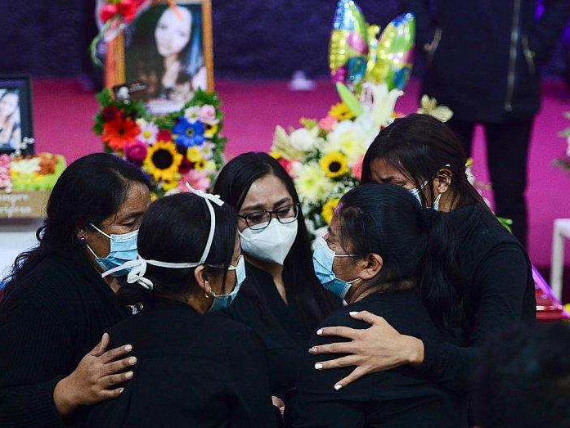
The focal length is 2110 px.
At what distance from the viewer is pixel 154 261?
3.64 meters

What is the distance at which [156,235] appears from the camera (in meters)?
3.65

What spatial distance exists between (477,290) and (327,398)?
32.3 inches

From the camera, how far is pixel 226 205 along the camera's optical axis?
3.86 m

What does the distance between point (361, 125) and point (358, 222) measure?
250cm

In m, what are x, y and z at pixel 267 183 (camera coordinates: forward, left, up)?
(5.17, 0.04, 0.07)

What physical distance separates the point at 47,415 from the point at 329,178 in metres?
2.27

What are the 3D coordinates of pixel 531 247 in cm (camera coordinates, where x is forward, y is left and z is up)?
(1017, -119, -16)

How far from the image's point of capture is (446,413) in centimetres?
371

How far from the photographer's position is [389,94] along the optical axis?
252 inches

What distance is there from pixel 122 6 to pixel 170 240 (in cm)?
369

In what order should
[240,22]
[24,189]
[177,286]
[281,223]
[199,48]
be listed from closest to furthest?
1. [177,286]
2. [281,223]
3. [24,189]
4. [199,48]
5. [240,22]

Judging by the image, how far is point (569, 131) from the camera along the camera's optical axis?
8.42 metres

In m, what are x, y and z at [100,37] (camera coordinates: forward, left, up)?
(7.23, 0.63, 0.60)

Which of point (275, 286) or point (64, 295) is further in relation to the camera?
point (275, 286)

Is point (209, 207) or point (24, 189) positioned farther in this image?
point (24, 189)

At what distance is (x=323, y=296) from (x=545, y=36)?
3.79 metres

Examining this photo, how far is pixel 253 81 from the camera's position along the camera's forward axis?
16693 millimetres

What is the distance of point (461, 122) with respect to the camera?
28.8 ft

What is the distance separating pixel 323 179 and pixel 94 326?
1.96 m

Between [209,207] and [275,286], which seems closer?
[209,207]

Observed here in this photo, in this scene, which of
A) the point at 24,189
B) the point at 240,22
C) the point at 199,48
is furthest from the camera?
the point at 240,22

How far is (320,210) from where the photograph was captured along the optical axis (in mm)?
6112
